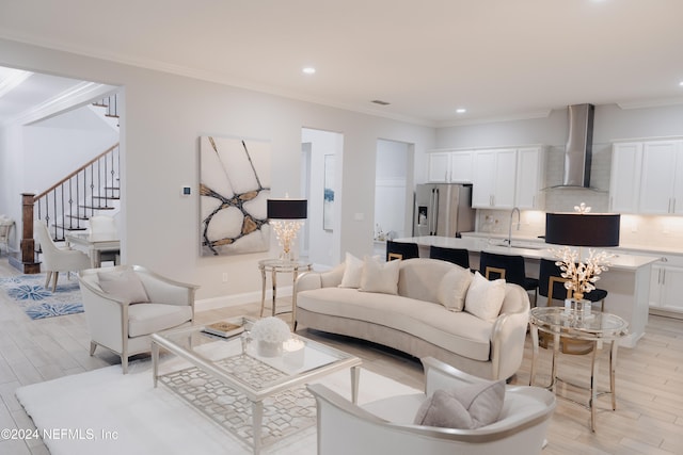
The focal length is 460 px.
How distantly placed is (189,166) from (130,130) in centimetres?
75

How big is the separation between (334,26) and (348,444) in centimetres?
318

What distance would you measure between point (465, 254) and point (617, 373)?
1.83 m

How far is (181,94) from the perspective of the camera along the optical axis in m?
5.24

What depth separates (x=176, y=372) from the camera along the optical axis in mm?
3582

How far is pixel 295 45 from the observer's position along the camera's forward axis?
429cm

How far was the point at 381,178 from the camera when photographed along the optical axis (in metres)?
9.27

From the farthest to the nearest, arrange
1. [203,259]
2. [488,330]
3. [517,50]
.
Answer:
1. [203,259]
2. [517,50]
3. [488,330]

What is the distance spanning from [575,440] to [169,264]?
14.1 ft

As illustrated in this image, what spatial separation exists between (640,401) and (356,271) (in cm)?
268

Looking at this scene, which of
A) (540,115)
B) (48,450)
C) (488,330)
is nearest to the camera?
(48,450)

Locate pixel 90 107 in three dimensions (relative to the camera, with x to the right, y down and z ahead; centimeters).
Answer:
(-499, -239, 909)

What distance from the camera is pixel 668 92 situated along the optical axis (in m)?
5.86

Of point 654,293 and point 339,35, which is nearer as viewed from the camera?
point 339,35

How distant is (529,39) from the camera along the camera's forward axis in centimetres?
401

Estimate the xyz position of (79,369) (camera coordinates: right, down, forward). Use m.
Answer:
(-2.15, 1.16, 3.76)

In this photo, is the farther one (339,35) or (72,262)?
(72,262)

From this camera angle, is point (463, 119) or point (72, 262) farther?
point (463, 119)

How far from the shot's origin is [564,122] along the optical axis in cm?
715

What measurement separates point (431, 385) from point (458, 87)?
4484 millimetres

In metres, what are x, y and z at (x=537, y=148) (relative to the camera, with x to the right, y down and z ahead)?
(3.09, -1.25, 7.22)

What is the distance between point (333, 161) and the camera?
863cm

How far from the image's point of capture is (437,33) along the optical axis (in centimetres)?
390
